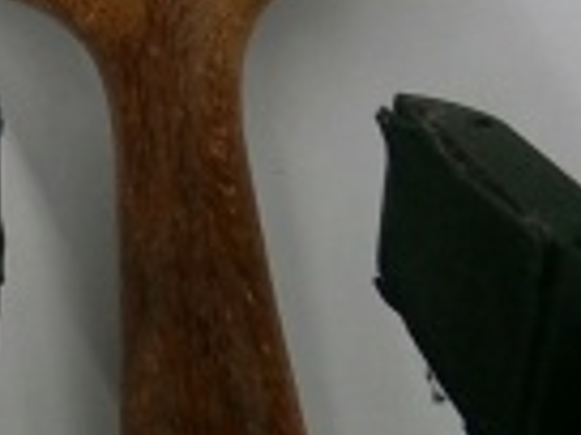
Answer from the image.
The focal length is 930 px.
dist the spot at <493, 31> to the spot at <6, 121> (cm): 8.0
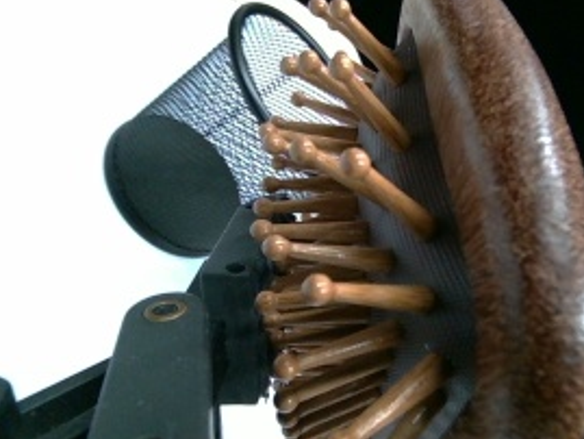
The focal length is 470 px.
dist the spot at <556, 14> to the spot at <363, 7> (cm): 53.5
